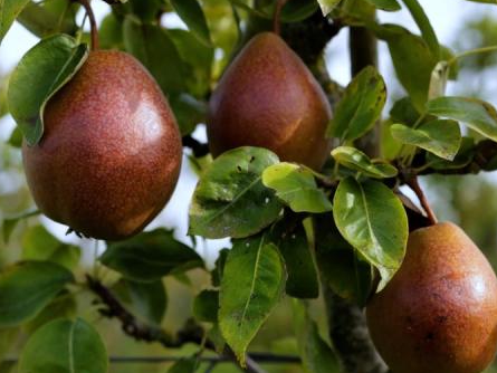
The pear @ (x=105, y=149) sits 767 mm from the camera.
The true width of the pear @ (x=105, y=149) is 78 mm.
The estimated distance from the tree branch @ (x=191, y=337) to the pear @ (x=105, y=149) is 250 mm.
